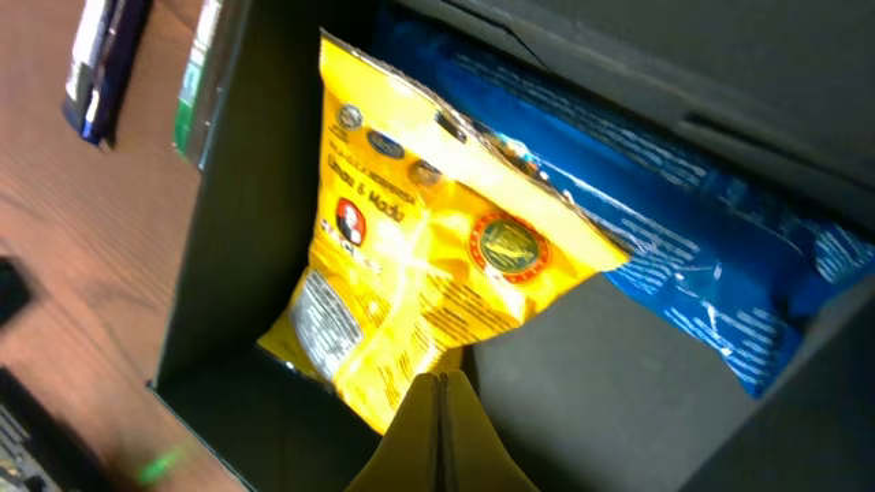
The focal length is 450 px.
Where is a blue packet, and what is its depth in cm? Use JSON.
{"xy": [740, 265], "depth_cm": 12.0}
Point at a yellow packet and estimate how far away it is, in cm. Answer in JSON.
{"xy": [454, 246], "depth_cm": 15.4}
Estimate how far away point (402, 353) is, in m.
0.174
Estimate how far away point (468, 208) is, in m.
0.149
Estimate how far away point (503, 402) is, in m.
0.197
